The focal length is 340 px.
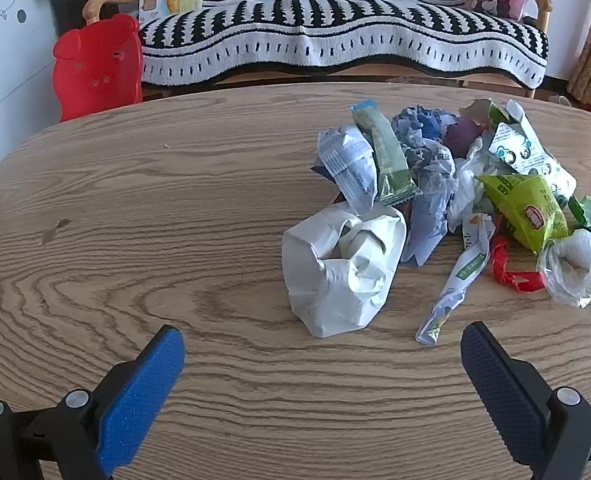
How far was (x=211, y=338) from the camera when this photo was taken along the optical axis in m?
0.200

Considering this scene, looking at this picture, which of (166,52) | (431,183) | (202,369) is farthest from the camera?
(166,52)

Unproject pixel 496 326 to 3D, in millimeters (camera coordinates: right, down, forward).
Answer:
(129, 57, 188)

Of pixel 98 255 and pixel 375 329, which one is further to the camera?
pixel 98 255

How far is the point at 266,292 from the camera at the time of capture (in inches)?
8.70

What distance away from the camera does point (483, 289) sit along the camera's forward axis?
0.683ft

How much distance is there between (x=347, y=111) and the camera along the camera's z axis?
0.392 meters

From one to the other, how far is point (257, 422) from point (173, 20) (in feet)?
3.682

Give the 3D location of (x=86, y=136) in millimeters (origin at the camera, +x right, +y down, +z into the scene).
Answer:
(-305, -146, 411)

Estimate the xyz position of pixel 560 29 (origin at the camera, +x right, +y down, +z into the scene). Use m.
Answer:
(1.624, -1.312, 1.317)

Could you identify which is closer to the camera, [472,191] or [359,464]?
[359,464]

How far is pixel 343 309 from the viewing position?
0.571ft

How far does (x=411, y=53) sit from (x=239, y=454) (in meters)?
1.052

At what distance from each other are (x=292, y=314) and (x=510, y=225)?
0.168 meters

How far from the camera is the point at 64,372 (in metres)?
0.180

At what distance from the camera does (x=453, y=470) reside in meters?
0.133

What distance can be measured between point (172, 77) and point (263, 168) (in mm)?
816

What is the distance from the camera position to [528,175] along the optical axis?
215 mm

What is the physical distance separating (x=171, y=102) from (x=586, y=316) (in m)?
0.553

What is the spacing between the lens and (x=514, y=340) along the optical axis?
17.9 centimetres

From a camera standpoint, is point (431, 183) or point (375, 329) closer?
point (375, 329)

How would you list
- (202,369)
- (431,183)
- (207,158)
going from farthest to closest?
1. (207,158)
2. (431,183)
3. (202,369)

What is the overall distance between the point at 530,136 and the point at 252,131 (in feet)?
0.939
